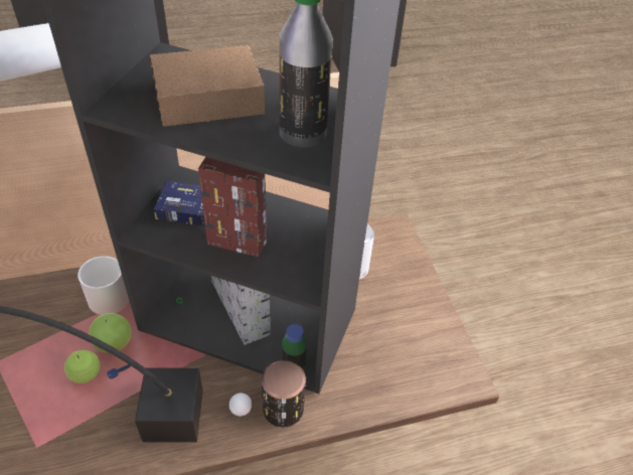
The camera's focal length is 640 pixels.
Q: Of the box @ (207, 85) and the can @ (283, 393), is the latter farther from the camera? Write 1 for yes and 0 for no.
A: 1
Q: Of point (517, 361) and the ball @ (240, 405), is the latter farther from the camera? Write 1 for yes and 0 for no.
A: 0
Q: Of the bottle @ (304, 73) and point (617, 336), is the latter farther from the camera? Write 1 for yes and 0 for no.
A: 1
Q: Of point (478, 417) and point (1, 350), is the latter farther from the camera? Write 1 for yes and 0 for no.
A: 0
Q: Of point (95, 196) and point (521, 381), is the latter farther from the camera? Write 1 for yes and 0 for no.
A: 1
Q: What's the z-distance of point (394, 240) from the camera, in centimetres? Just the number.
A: 145
